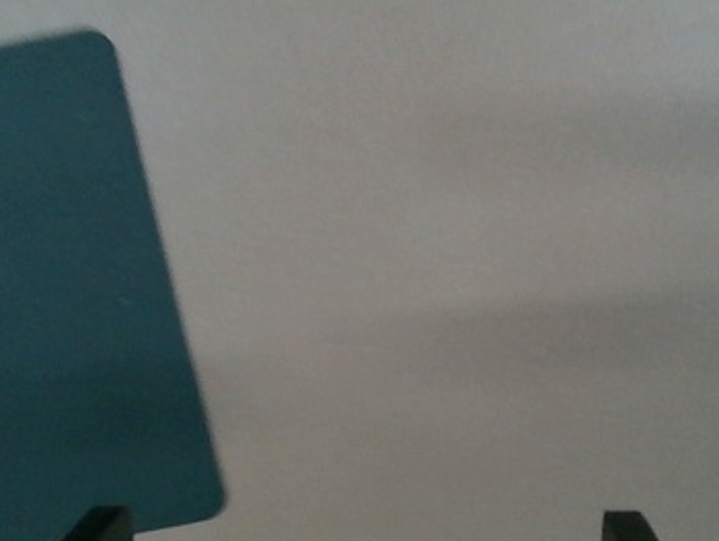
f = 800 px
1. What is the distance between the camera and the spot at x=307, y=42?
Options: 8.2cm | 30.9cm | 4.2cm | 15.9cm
30.9cm
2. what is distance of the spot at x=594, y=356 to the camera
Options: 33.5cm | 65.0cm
33.5cm
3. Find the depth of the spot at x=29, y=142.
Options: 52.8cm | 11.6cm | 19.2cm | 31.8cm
31.8cm
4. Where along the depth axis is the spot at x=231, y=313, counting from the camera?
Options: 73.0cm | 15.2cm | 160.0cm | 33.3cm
33.3cm
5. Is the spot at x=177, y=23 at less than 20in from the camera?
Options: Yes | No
Yes
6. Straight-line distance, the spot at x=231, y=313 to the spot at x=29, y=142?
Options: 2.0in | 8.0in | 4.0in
4.0in
